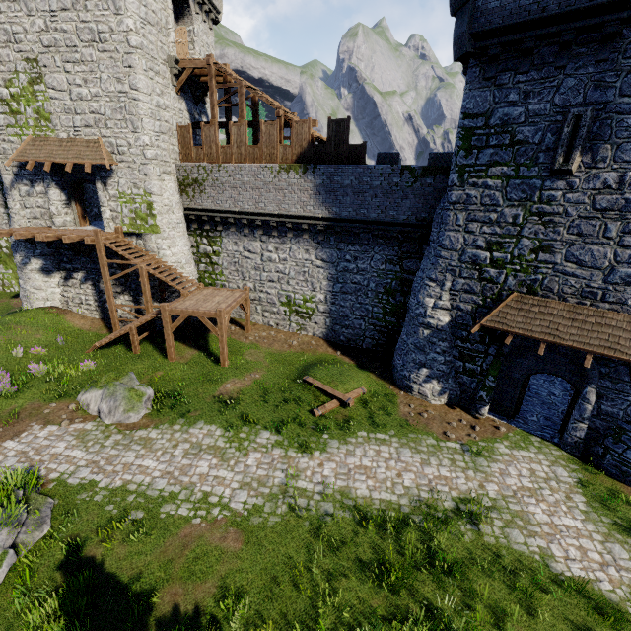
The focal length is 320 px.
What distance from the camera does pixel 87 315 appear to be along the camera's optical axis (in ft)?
69.2

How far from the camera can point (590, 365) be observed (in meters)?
11.5

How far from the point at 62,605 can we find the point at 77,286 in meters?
19.0

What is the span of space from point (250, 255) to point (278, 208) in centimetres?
380

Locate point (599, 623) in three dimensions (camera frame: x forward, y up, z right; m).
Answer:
(7.40, -7.23, 6.67)

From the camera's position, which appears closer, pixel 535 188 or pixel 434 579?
pixel 434 579

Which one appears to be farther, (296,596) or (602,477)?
(602,477)

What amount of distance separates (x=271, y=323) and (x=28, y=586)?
15410 millimetres

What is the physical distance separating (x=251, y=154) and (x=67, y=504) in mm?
17683

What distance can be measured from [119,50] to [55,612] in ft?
72.0

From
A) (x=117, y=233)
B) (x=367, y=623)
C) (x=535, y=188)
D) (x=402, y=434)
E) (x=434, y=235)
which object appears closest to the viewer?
(x=367, y=623)

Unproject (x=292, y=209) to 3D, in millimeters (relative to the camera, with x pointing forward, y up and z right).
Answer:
(17562, 5900, -1290)

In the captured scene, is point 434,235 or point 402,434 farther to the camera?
point 434,235

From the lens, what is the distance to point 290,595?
7.67 meters

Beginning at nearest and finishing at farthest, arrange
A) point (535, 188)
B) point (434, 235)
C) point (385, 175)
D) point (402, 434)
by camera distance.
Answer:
point (535, 188) < point (402, 434) < point (434, 235) < point (385, 175)

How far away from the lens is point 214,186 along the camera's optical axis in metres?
19.0

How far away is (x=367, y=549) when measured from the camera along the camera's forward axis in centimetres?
874

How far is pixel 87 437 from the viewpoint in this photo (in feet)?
40.0

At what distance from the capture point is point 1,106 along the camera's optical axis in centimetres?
1731

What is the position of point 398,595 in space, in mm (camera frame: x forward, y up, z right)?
(7777, -6890, 2054)

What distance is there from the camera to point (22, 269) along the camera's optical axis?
20.2 m

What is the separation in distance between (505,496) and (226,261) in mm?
18801

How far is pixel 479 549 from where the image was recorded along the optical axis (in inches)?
349
